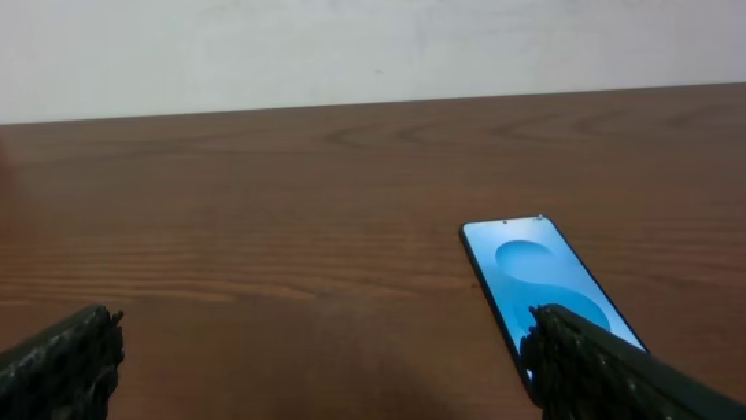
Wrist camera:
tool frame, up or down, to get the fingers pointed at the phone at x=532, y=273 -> down
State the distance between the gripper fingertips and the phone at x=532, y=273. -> ~0.264 meters
